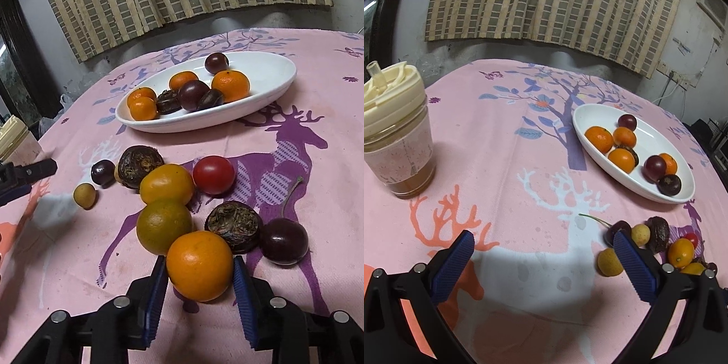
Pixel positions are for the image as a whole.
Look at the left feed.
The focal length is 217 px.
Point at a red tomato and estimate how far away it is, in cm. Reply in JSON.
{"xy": [213, 174], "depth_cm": 15.5}
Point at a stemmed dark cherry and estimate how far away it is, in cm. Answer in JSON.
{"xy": [283, 242], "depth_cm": 10.9}
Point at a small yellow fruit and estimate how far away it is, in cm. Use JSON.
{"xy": [84, 195], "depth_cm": 20.1}
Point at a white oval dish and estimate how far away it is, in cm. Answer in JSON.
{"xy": [273, 73], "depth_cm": 25.7}
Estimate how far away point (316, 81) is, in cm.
24.0
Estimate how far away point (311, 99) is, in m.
0.215
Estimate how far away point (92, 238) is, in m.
0.183
